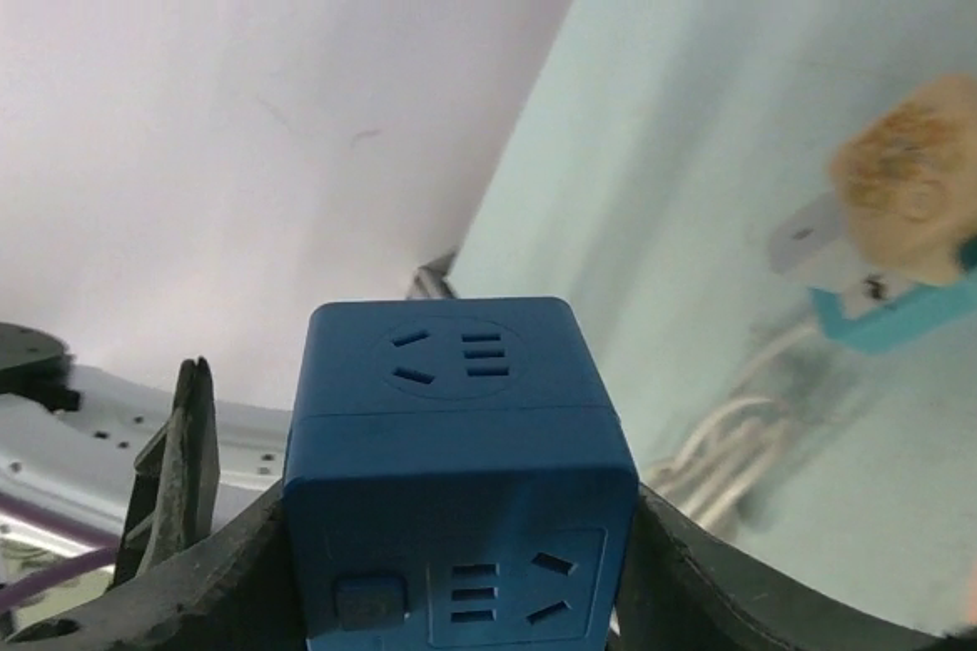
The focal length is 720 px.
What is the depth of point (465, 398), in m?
0.128
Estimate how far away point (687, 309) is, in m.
0.474
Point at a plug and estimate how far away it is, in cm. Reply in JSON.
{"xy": [946, 167], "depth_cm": 25.4}
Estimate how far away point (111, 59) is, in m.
0.618
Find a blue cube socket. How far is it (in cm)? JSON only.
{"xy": [463, 474], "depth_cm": 11.2}
